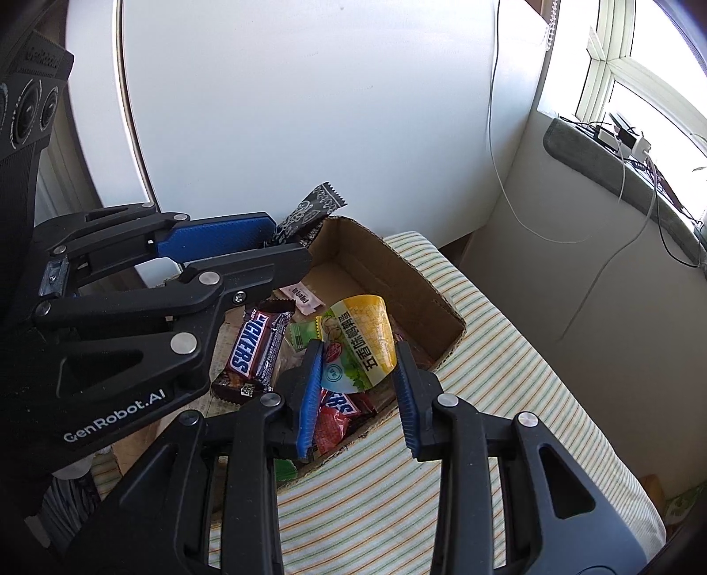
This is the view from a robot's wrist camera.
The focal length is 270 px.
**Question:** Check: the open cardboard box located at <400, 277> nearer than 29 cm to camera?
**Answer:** yes

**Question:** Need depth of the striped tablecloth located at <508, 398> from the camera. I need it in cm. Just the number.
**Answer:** 20.1

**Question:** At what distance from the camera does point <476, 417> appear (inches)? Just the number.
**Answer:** 2.6

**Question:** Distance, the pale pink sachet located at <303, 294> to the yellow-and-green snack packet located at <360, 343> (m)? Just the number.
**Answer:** 0.154

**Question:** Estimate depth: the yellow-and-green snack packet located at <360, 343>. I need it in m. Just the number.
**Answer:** 0.103

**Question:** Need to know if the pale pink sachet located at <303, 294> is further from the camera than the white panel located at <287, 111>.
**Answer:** yes

